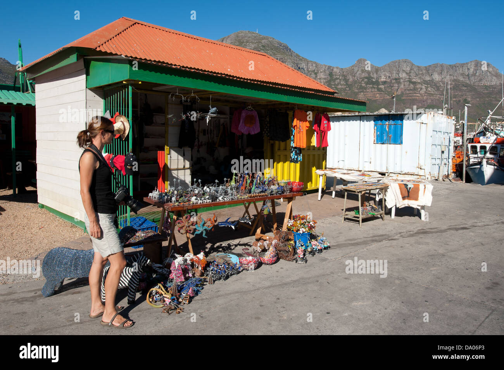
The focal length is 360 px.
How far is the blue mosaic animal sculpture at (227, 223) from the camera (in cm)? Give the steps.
Opposite edges: (218, 222), (237, 226)
Actual span ≈ 36.5 cm
Apparent span = √((237 − 218)² + (226 − 222)²) = 19 px
Depth = focal length × actual span ÷ apparent span = 360 × 36.5 ÷ 19 = 691.6 cm
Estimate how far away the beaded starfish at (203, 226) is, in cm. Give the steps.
Opposite edges: (202, 217), (193, 235)
Actual span ≈ 31.1 cm
Apparent span = √((202 − 193)² + (235 − 217)²) = 20 px
Depth = focal length × actual span ÷ apparent span = 360 × 31.1 ÷ 20 = 559.8 cm
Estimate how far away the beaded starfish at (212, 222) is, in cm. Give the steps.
Opposite edges: (213, 213), (213, 229)
Actual span ≈ 25.2 cm
Apparent span = 229 − 213 = 16 px
Depth = focal length × actual span ÷ apparent span = 360 × 25.2 ÷ 16 = 567.0 cm
